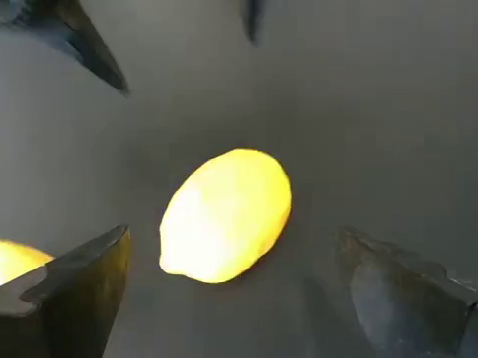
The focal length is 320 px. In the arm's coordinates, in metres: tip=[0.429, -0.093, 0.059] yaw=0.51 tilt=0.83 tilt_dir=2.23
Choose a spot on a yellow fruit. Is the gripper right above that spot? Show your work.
Yellow fruit: pixel (226, 214)
Spot straight below the gripper: (241, 263)
Offset right in the picture: about -0.005 m
Offset up in the picture: about 0.020 m
Picture right, in the arm's axes = (cos(yaw), sin(yaw)) = (cos(0.51), sin(0.51)) = (0.873, 0.488)
Picture up, in the arm's axes = (-sin(yaw), cos(yaw)) = (-0.488, 0.873)
Move = offset right * picture right + offset up * picture up = -0.005 * (0.873, 0.488) + 0.020 * (-0.488, 0.873) = (-0.014, 0.015) m
New position = tip + move = (0.429, -0.093) + (-0.014, 0.015) = (0.415, -0.078) m
Distance to move = sqrt((-0.014)^2 + 0.015^2) = 0.021 m
Lined up (within 0.02 m)? 0.021 >= 0.02, so no
